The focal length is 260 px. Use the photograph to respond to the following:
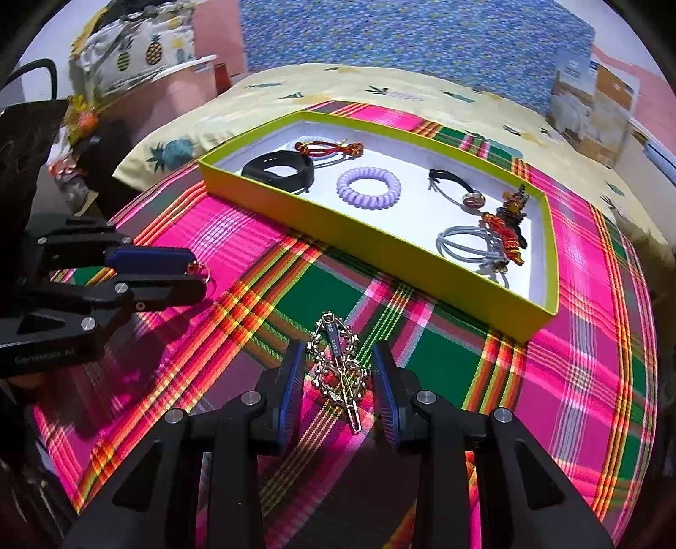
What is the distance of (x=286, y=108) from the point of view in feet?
1.787

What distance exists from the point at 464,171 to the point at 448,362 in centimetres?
18.3

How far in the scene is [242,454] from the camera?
5.3 centimetres

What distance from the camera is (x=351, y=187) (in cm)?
20.4

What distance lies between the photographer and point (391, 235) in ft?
0.420

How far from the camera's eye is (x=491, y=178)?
7.78 inches

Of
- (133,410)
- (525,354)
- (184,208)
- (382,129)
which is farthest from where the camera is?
(382,129)

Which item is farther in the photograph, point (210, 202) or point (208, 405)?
point (210, 202)

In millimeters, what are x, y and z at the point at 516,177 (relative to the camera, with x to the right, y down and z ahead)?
(165, -97, 181)

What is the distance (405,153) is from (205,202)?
0.196 meters

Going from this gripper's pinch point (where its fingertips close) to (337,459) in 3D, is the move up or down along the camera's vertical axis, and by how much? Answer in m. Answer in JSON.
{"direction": "down", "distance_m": 0.041}

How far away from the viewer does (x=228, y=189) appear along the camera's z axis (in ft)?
0.593

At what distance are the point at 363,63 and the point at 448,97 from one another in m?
0.525

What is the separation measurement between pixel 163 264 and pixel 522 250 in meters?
0.256

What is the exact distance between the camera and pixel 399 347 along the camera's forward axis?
0.128 m

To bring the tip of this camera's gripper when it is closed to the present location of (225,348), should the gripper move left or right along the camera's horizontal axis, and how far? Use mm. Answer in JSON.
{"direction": "left", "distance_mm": 59}

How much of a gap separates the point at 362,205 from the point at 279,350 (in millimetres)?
118

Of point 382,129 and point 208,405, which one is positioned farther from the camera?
point 382,129

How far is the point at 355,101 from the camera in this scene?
59.9 centimetres

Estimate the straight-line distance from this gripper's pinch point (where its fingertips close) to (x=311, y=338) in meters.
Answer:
0.016

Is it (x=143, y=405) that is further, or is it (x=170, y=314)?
(x=170, y=314)

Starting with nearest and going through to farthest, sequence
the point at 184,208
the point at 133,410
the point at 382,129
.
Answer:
1. the point at 133,410
2. the point at 184,208
3. the point at 382,129

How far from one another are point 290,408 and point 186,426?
3.5 cm

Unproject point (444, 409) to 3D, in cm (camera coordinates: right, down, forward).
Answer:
(3.4, 4.0, 7.0)

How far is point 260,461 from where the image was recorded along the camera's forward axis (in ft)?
0.304

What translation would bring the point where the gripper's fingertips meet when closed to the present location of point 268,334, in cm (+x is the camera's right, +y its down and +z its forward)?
(-3.6, -1.0, 0.1)

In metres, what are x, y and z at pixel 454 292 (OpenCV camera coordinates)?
(0.064, 0.005, 0.130)
